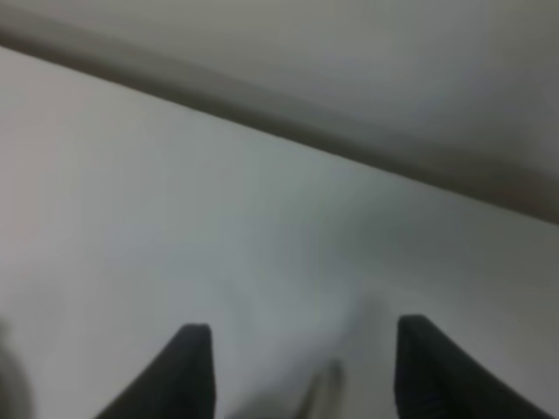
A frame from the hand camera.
Question: How far back from the lens is the spot at 293,58?
1: 12.1 inches
2: 6.5 inches
Answer: 1

Question: How far back from the lens is the spot at 539,186?
1: 8.7 inches
2: 13.2 inches
Answer: 2

Question: In three-dimensional space, how far apart are the spot at 539,186 and the spot at 294,168?
1: 3.2 inches
2: 6.3 inches
Answer: 2

Question: distance from camera to the spot at 60,127?
1: 11.8 inches
2: 23.9 inches
Answer: 1

